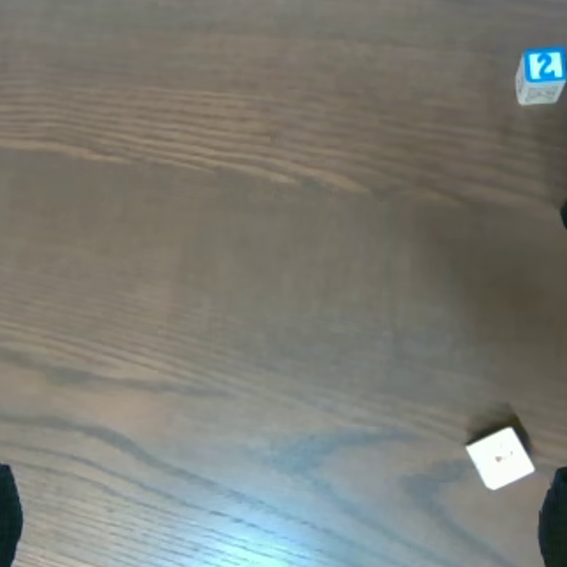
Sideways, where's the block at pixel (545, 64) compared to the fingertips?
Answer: Right 20.6 cm
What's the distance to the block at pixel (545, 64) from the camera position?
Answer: About 43.4 cm
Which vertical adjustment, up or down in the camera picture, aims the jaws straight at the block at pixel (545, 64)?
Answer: Up
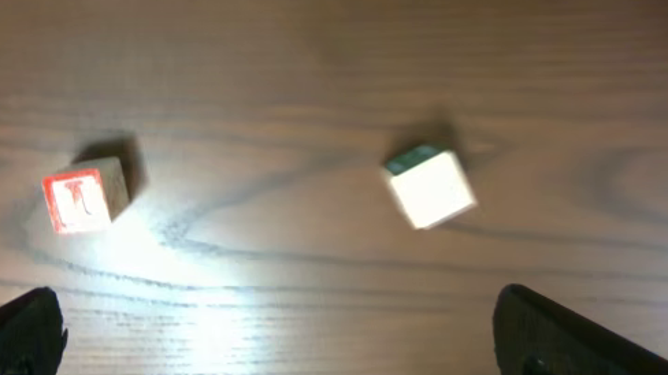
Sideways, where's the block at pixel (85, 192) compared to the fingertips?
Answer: Left 9.3 cm
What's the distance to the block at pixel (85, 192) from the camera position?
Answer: About 22.0 cm
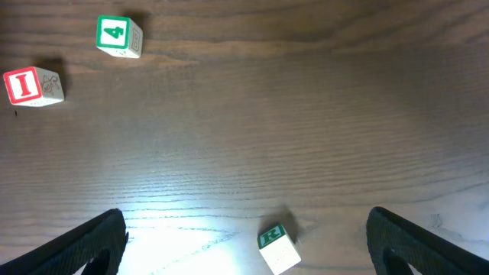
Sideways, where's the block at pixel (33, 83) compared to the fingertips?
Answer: Left 19.2 cm
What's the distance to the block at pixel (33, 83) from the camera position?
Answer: About 22.5 cm
